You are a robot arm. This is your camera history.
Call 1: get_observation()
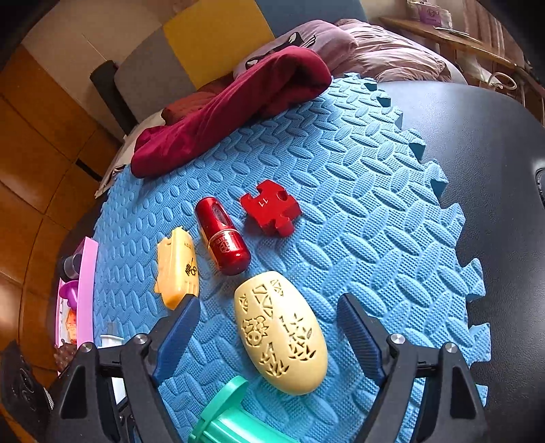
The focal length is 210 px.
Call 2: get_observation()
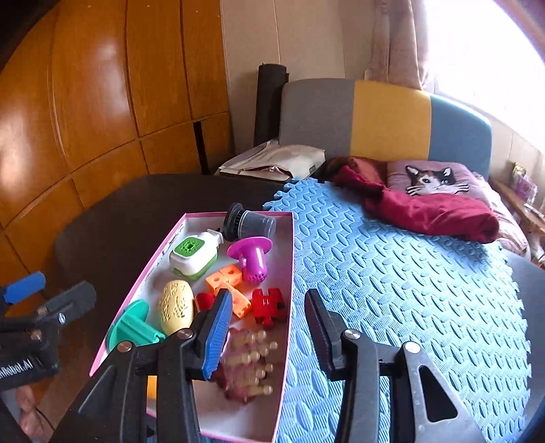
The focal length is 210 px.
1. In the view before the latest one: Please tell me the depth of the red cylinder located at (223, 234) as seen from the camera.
The red cylinder located at (223, 234) sits about 14.5 centimeters away.
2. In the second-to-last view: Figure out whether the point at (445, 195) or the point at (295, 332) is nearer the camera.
It's the point at (295, 332).
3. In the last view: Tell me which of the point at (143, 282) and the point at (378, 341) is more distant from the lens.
My answer is the point at (143, 282).
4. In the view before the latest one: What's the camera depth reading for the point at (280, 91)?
It's about 19.6 centimeters away.
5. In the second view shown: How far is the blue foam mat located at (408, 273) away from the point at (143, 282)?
Roughly 36.1 centimeters in a straight line.
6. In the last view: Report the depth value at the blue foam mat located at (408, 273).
Estimated at 24.4 centimeters.
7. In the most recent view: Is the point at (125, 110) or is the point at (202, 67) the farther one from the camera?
The point at (202, 67) is the farther one.
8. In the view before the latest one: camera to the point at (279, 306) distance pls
Depth: 10.6 centimeters.
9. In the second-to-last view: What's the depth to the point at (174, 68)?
Estimated at 58.5 centimeters.
